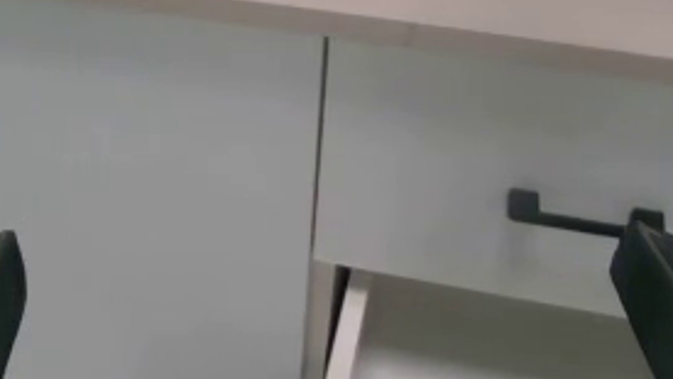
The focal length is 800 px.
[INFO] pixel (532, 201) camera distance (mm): 584
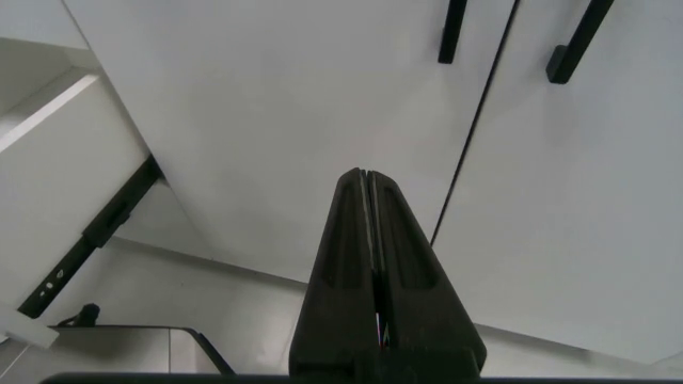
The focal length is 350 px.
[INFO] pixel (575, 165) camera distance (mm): 328
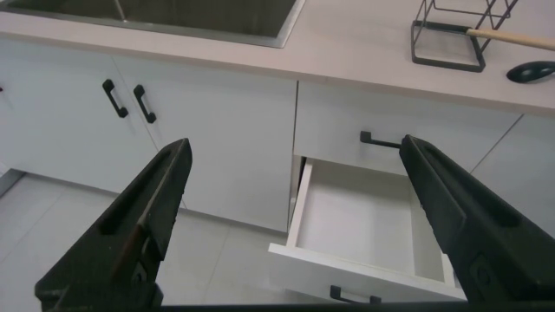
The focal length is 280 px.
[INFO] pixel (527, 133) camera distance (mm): 502
